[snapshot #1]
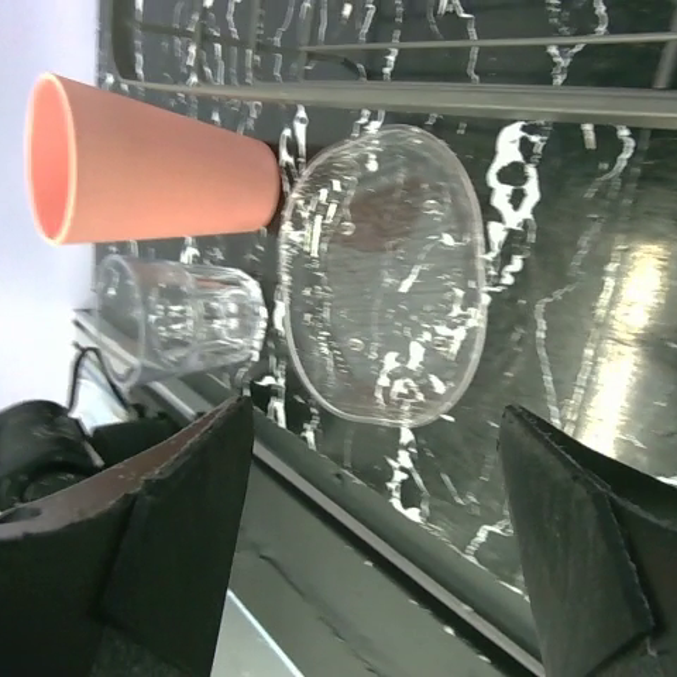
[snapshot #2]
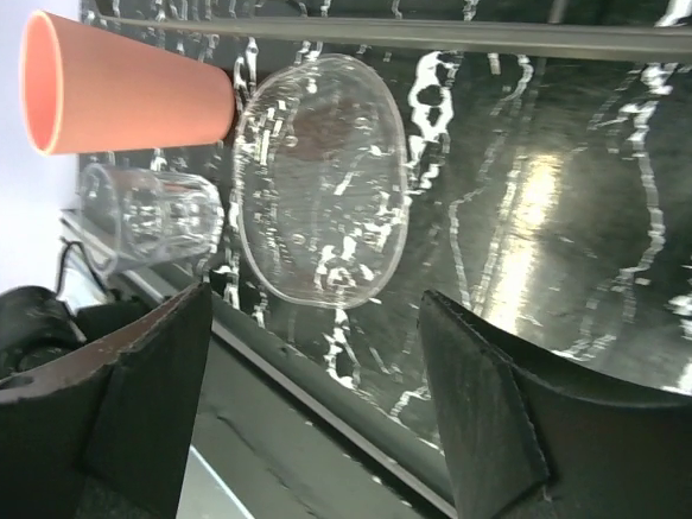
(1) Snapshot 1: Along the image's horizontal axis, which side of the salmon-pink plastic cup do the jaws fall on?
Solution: right
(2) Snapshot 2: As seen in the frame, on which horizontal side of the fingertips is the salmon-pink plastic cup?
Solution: left
